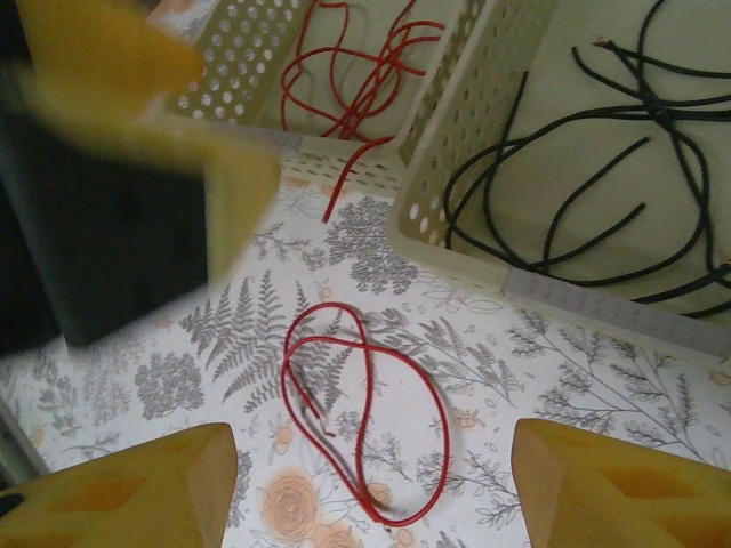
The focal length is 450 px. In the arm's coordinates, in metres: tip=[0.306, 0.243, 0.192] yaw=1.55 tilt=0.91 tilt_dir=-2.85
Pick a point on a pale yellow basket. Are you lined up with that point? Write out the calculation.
Pale yellow basket: pixel (519, 37)
Spot straight below the gripper: (492, 457)
Gap right in the picture ≈ 0.055 m
Gap up in the picture ≈ 0.245 m
Picture right, in the arm's axes = (cos(yaw), sin(yaw)) = (cos(1.55), sin(1.55)) = (0.021, 1.000)
Picture up, in the arm's axes = (-sin(yaw), cos(yaw)) = (-1.000, 0.021)
Move = gap right · picture right + gap up · picture up = 0.055 · (0.021, 1.000) + 0.245 · (-1.000, 0.021) = (-0.244, 0.060) m
New position = tip + move = (0.306, 0.243) + (-0.244, 0.060) = (0.062, 0.303) m
Distance to move = √((-0.244)² + 0.060²) = 0.251 m
Lined up (within 0.02 m)? 0.251 ≥ 0.02, so no
